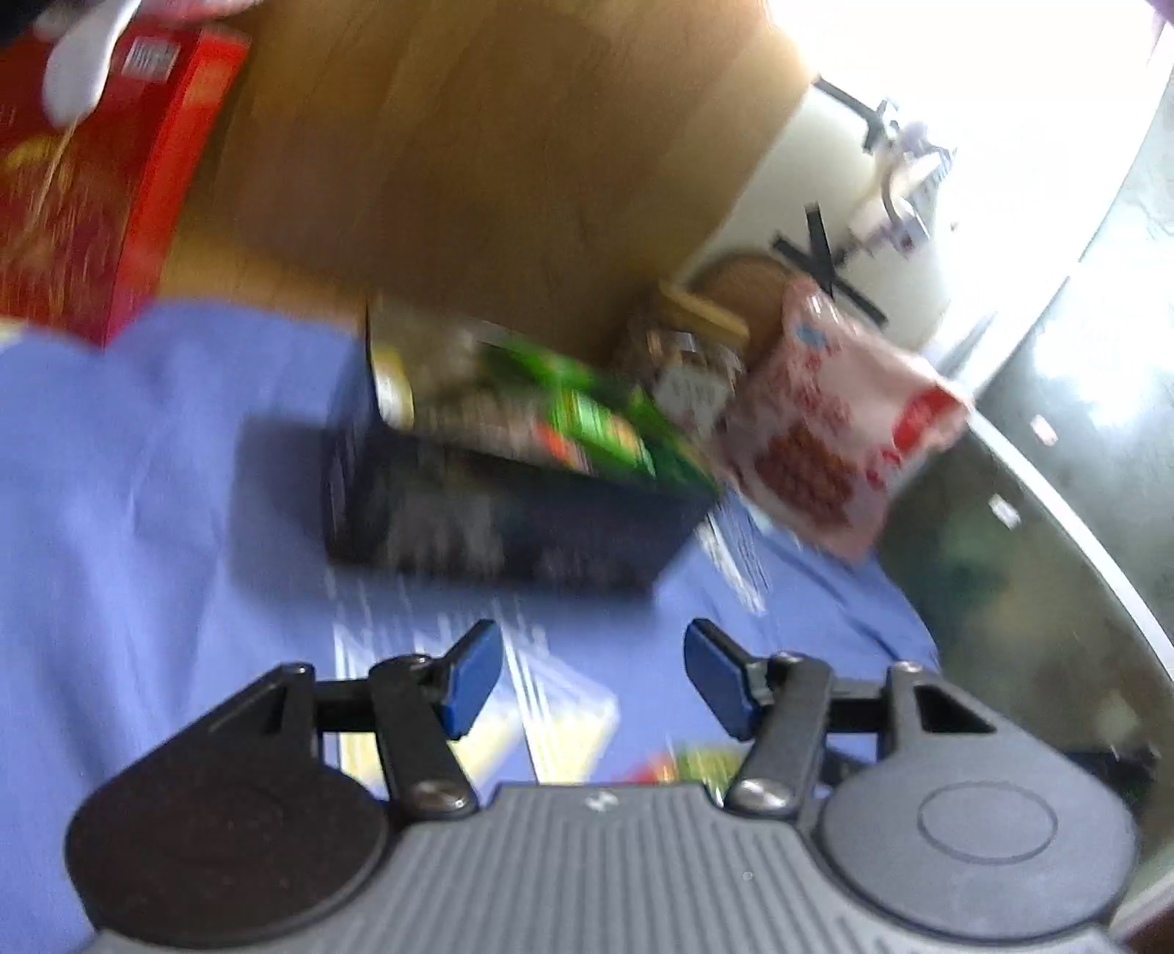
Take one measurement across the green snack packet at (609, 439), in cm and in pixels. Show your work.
Actual size ≈ 7.3 cm
Endpoints: (552, 405), (653, 466)
Size in the image = √((653 - 552)² + (466 - 405)²) = 118 px
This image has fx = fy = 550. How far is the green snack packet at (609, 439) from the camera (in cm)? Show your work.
Depth = focal length × actual size / size in the image = 550 × 7.3 / 118 = 34.0 cm
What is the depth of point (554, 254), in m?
0.418
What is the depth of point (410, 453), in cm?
20.1
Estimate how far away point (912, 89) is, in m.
0.371
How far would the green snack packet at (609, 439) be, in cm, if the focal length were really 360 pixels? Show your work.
Depth = focal length × actual size / size in the image = 360 × 7.3 / 118 = 22.3 cm
